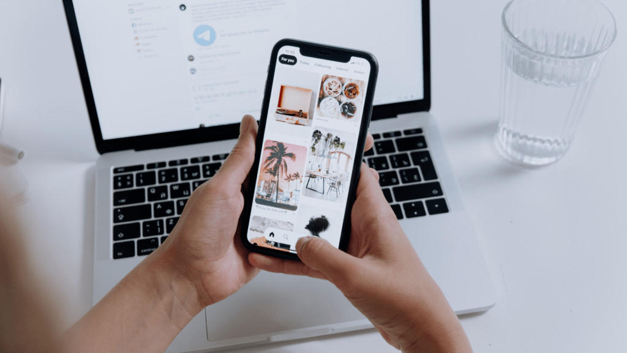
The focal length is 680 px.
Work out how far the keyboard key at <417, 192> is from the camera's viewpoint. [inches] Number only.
21.4
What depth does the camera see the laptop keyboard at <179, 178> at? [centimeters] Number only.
55.9
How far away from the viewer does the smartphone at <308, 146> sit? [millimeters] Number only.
480
